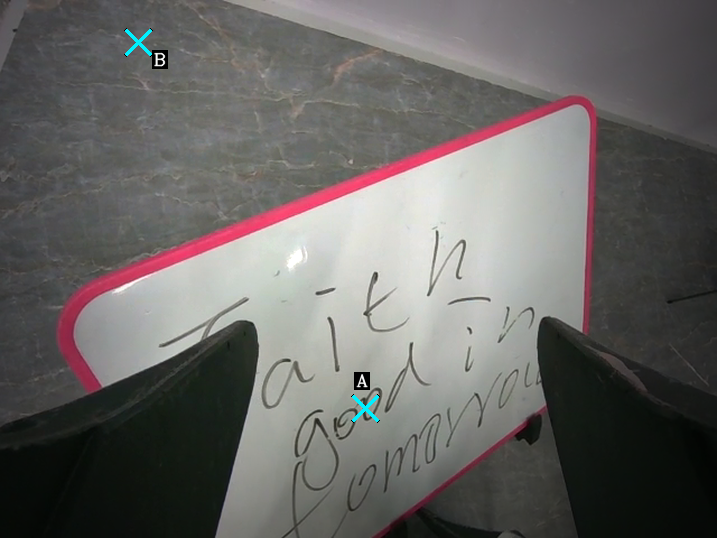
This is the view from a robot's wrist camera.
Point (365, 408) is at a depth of 31.6 cm.
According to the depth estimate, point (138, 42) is 47.3 cm from the camera.
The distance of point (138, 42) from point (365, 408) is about 40.3 cm.
